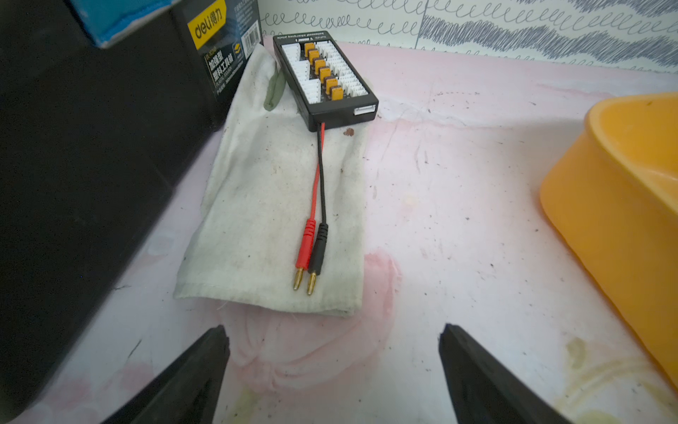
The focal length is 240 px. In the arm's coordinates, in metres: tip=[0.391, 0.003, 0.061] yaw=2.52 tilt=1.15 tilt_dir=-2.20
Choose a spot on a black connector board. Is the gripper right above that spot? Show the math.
Black connector board: at (335, 99)
Going straight down, the gripper lands at: (333, 359)
Gap right in the image ≈ 0.002 m
Gap up in the image ≈ 0.187 m
Image right, in the arm's axes = (cos(yaw), sin(yaw)) = (cos(2.52), sin(2.52)) = (-0.813, 0.582)
Image up, in the arm's axes = (-sin(yaw), cos(yaw)) = (-0.582, -0.813)
Move = gap right × image right + gap up × image up = 0.002 × (-0.813, 0.582) + 0.187 × (-0.582, -0.813) = (-0.110, -0.151) m
New position = tip + move = (0.391, 0.003) + (-0.110, -0.151) = (0.281, -0.148) m
Length of the move = √((-0.110)² + (-0.151)²) = 0.187 m
Lined up (within 0.02 m)? 0.187 ≥ 0.02, so no
